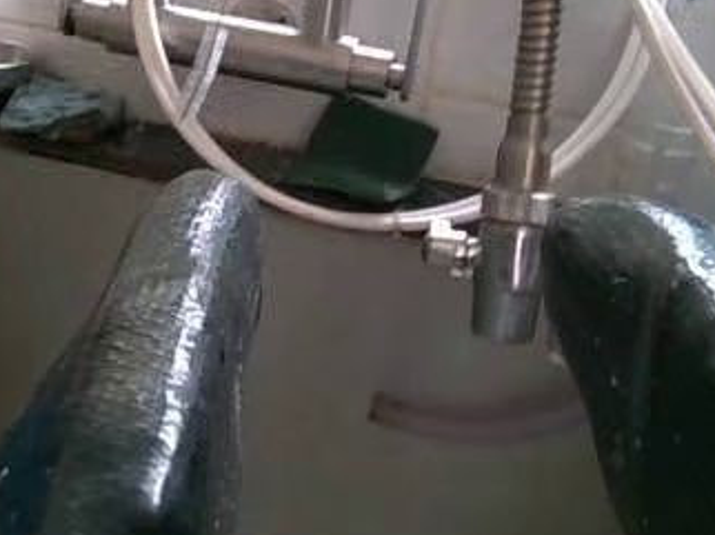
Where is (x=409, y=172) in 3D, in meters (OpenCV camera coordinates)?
(0.027, -0.050, 0.457)

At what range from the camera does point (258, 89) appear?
46.1 cm

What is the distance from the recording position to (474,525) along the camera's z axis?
48.3cm

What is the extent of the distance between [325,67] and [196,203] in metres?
0.349

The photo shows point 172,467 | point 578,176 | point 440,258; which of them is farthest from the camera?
point 578,176

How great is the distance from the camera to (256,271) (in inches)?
3.55

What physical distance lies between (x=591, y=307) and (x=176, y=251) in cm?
4.0

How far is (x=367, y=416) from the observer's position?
473 millimetres

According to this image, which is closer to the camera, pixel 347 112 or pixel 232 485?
pixel 232 485

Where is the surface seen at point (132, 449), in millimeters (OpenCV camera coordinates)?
(-15, 12, 57)

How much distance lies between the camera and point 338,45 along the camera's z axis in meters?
0.420

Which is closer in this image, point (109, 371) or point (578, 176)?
point (109, 371)

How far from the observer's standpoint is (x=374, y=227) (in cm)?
41.8

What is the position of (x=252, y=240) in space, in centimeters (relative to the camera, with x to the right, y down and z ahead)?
(-1.1, -0.3, 9.1)

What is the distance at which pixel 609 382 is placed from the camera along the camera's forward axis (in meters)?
0.085

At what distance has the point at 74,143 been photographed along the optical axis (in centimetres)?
46.3

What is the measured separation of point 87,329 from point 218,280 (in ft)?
0.040

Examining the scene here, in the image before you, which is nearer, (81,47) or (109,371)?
(109,371)

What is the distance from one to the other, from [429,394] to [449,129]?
0.137 metres

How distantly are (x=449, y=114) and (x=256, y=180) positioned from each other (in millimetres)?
111

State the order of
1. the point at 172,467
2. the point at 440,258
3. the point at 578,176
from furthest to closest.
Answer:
the point at 578,176
the point at 440,258
the point at 172,467

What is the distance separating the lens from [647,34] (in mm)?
359
